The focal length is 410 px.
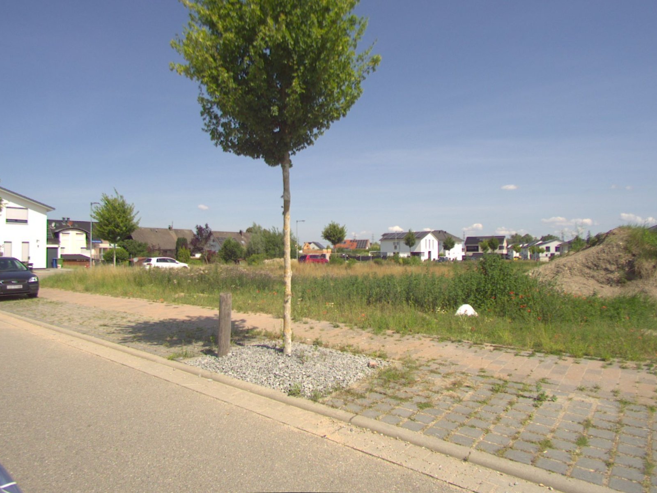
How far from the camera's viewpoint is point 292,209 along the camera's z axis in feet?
17.7

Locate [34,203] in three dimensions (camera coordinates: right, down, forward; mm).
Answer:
(-27062, -3892, 35830)

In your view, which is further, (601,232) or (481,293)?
(601,232)

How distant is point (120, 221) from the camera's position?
1210 inches

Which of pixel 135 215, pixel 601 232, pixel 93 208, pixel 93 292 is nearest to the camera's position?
pixel 601 232

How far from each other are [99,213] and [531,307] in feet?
102

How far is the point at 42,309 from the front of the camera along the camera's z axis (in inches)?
439

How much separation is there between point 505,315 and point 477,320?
1015 mm

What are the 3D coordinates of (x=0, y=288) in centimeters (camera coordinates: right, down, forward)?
(-1073, 134, 1267)

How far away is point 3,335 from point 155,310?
11.2 ft

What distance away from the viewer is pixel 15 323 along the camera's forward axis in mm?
8914

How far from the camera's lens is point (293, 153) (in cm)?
551

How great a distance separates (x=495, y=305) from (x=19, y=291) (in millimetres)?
14843

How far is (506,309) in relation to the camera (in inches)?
350

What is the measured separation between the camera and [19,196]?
3493 centimetres

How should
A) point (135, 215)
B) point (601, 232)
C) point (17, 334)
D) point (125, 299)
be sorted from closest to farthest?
point (17, 334) < point (601, 232) < point (125, 299) < point (135, 215)

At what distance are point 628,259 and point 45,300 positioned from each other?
17187 mm

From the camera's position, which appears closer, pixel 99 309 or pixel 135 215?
pixel 99 309

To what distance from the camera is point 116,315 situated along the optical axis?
9.66 m

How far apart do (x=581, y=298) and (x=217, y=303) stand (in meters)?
8.72

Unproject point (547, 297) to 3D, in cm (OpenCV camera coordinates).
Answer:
(471, 107, 921)

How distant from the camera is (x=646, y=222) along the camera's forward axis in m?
10.9

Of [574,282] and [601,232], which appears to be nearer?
[574,282]
